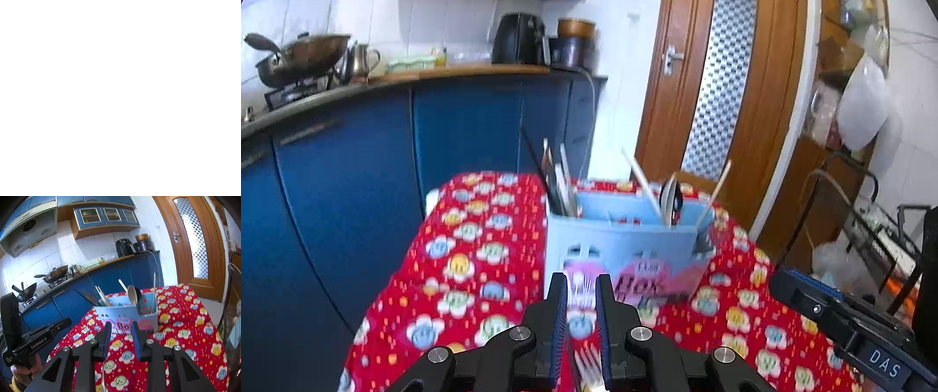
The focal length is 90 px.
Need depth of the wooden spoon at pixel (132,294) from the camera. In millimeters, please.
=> ~264 mm
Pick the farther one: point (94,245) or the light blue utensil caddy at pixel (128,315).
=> point (94,245)
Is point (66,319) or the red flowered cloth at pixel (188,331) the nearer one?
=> point (66,319)
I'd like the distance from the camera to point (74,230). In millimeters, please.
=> ~871 mm
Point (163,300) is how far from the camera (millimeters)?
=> ~387 mm
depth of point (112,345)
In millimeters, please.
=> ~263 mm
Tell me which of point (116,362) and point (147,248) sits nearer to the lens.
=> point (116,362)
